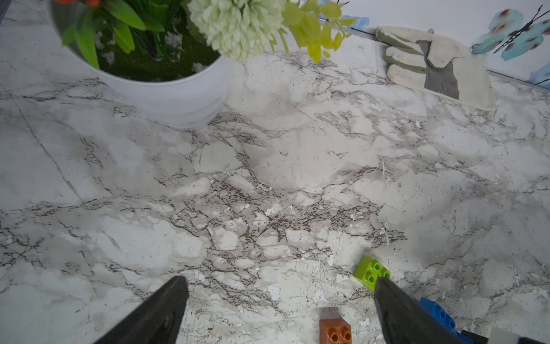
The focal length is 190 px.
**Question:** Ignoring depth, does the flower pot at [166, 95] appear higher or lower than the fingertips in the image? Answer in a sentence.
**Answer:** The flower pot at [166, 95] is higher in the image.

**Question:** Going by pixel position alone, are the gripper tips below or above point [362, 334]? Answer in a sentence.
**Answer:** In the 2D image, the gripper tips are above point [362, 334].

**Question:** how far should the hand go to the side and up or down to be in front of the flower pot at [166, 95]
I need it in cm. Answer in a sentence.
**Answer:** The lateral and vertical move bringing the gripper in line with the flower pot at [166, 95] is 8.4 cm left and 7.3 cm up.

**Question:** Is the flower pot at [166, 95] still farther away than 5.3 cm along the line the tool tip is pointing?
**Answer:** yes

